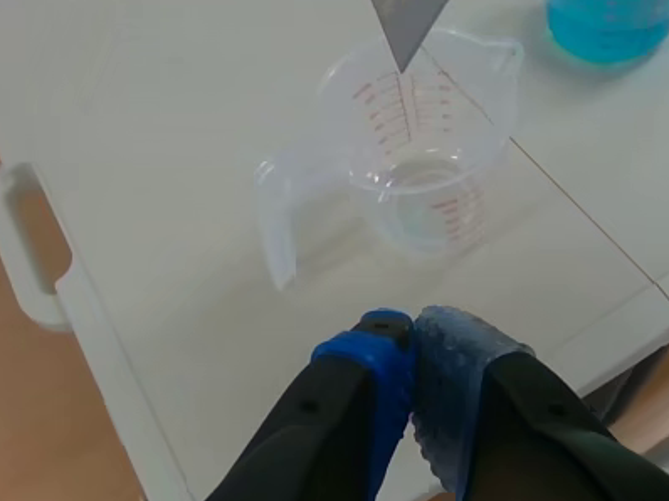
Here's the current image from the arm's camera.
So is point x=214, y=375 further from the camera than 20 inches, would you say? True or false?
false
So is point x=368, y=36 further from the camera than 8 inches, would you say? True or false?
true
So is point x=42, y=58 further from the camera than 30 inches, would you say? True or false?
false
